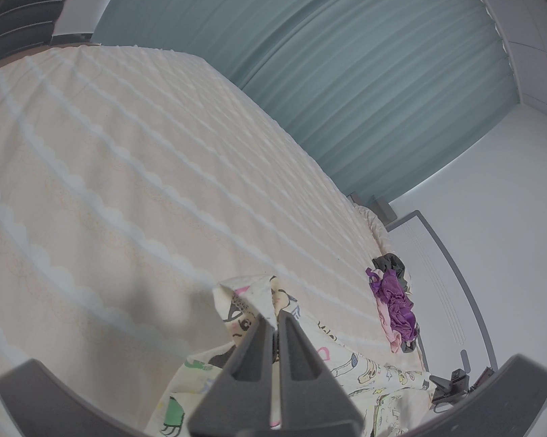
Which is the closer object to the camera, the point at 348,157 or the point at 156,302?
the point at 156,302

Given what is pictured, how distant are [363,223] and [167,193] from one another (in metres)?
1.220

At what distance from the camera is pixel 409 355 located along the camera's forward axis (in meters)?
0.523

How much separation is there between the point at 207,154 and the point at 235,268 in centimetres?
21.7

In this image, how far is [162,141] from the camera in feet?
0.781

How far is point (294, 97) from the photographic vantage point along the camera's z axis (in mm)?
1094

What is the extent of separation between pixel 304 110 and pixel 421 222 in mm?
1401

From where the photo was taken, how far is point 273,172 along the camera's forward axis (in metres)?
0.480

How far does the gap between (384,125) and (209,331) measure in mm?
1627

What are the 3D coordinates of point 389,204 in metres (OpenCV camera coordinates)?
(1.221, -0.153, 1.641)

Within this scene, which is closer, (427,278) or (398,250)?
(427,278)

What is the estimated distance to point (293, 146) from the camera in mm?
886

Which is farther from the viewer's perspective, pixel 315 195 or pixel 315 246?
pixel 315 195

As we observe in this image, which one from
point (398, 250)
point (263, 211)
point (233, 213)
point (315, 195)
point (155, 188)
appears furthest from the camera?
point (398, 250)

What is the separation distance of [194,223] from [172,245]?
45 millimetres

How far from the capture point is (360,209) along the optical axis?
4.396 ft

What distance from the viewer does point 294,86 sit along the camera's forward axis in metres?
1.046

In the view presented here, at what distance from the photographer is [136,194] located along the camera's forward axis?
0.167m

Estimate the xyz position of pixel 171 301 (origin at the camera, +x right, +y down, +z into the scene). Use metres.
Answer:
(-0.095, 0.077, 0.139)

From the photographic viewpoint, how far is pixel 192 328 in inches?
5.42

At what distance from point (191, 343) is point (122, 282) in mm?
81

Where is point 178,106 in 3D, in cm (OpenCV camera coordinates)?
(-21.2, -25.1, 32.3)

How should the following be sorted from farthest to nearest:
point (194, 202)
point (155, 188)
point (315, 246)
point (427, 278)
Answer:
point (427, 278) → point (315, 246) → point (194, 202) → point (155, 188)
